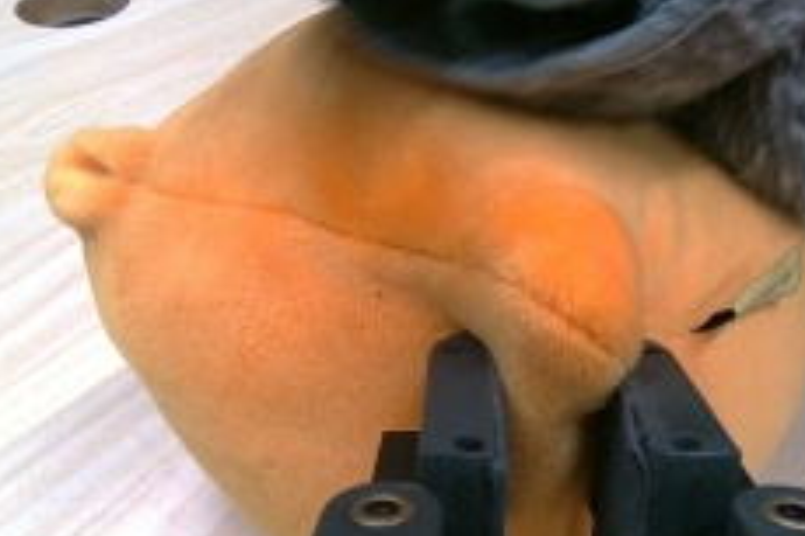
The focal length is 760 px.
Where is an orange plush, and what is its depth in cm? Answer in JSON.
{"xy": [351, 211], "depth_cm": 11.2}
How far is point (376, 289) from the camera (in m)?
0.105
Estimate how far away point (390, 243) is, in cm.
10.4
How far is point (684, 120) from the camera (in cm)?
13.2
